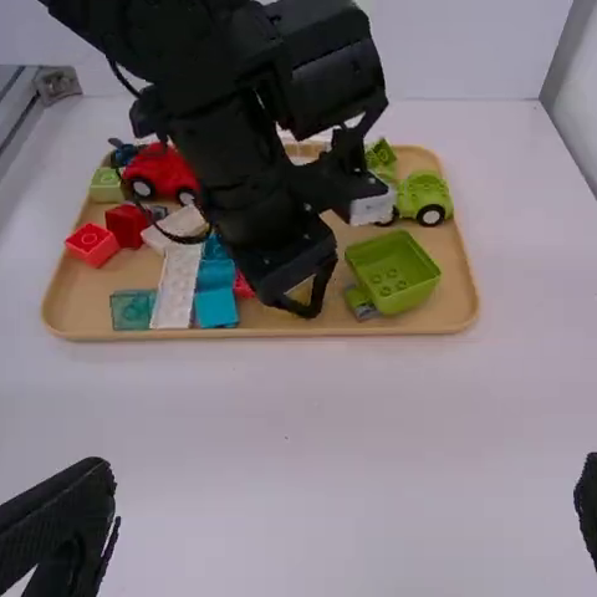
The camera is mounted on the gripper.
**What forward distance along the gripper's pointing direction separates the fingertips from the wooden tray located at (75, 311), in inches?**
12.0 inches

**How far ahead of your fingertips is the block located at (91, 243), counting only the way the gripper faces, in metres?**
0.349 metres

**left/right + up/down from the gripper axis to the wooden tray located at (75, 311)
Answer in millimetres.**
238 millimetres to the left; 117 millimetres down

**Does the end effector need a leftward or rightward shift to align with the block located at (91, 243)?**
left

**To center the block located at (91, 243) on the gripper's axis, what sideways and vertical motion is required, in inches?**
9.2 inches to the left; 2.7 inches down

